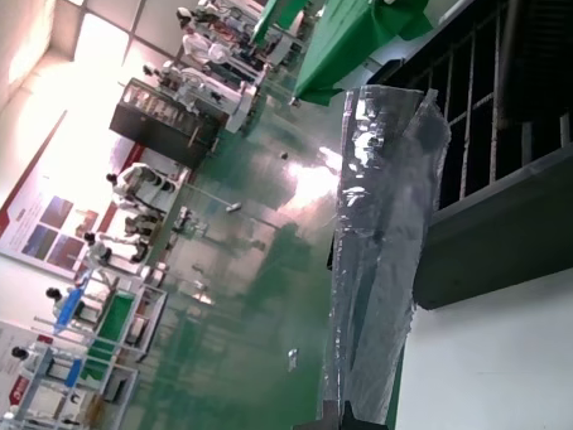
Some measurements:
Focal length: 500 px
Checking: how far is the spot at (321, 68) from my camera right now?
It's about 1.81 metres away.
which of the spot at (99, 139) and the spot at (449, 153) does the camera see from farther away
The spot at (99, 139) lies farther out.
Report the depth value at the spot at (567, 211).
Somewhere near 0.41 metres.
